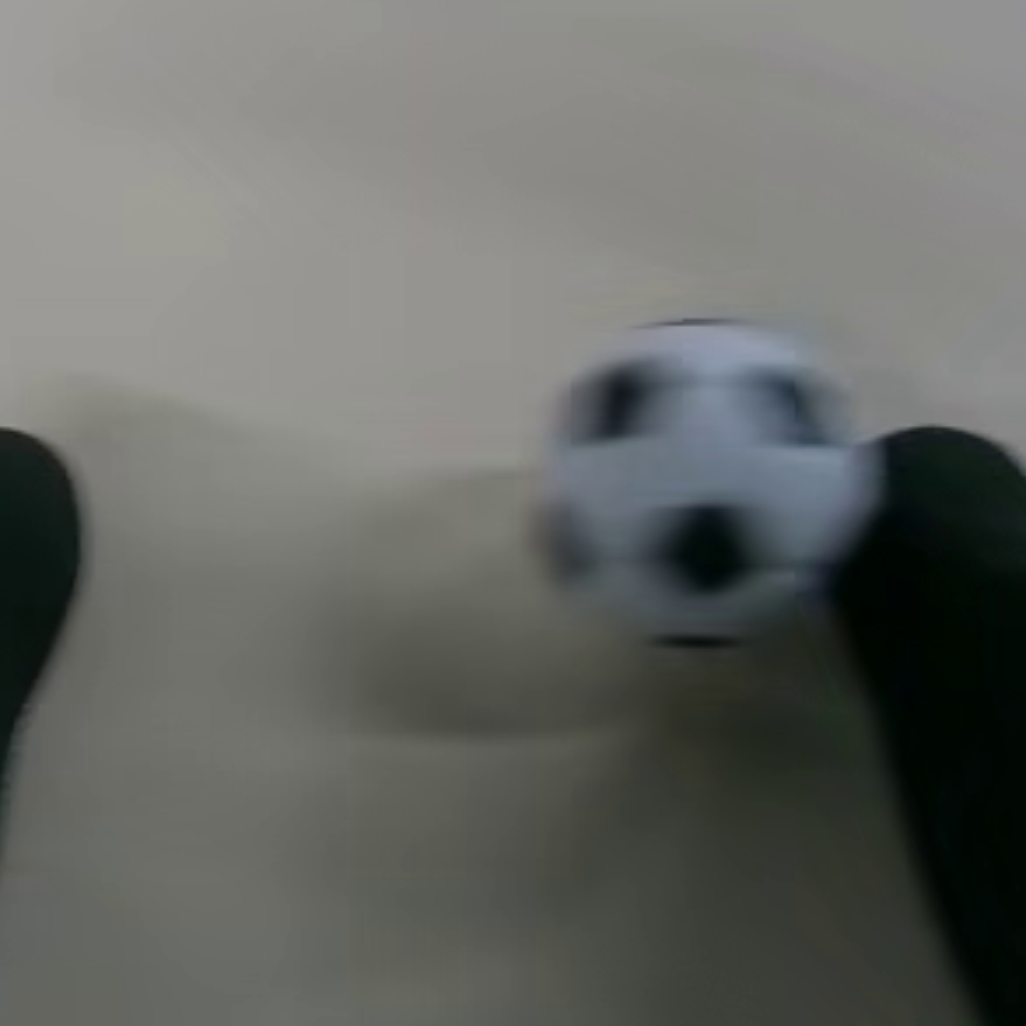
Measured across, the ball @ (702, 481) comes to 2.1 cm.
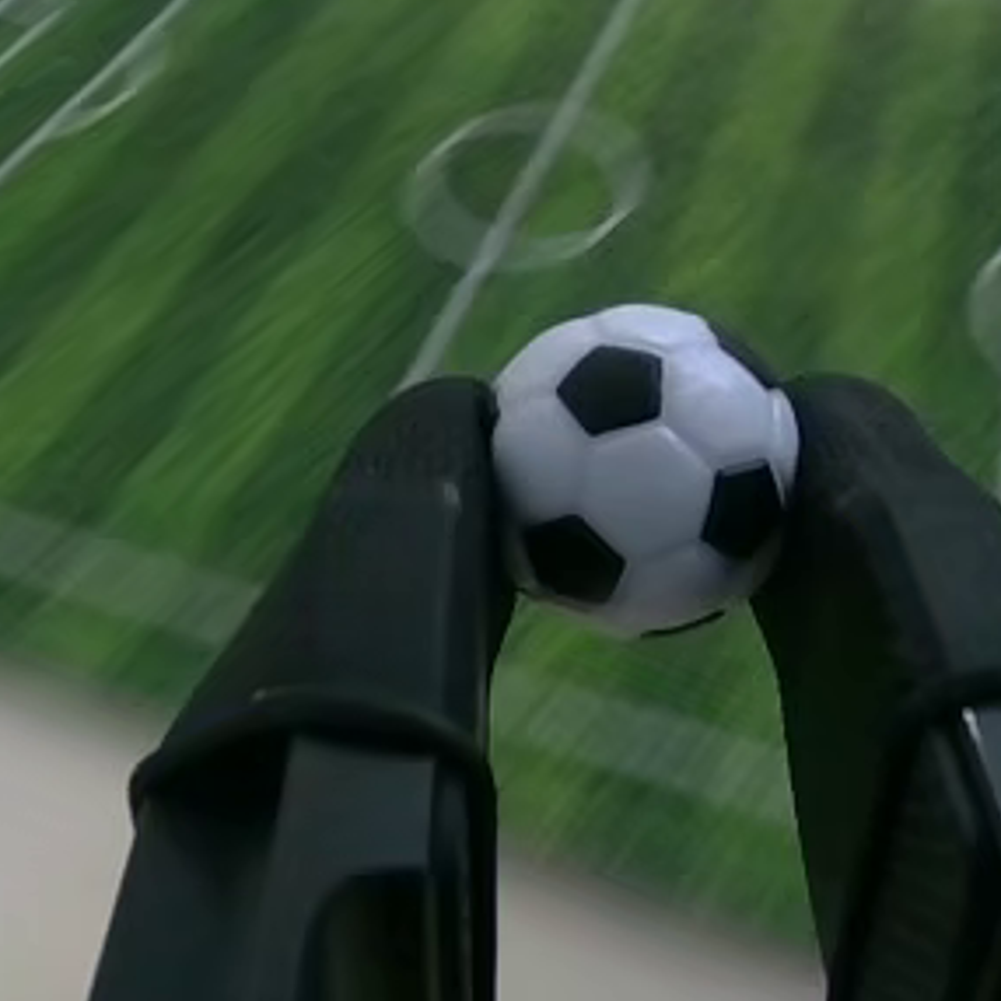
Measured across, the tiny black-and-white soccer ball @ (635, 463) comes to 1.9 cm.
